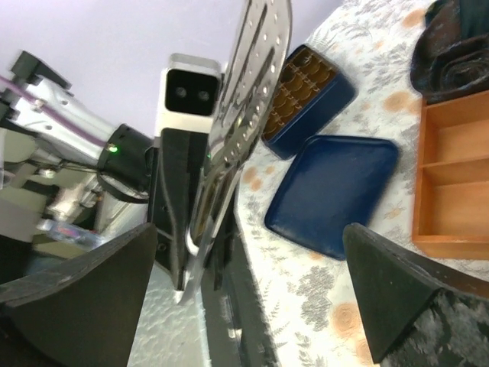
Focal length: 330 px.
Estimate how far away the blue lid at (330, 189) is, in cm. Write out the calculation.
Physical size: about 18.8 cm
Edge pixels: (303, 245), (357, 137)
Size in pixels = sqrt((357 - 303)^2 + (245 - 137)^2) = 121 px
Distance = focal length * physical size / size in pixels = 330 * 18.8 / 121 = 51.3 cm
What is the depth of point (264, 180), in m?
0.633
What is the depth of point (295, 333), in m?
0.429
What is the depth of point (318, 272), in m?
0.449
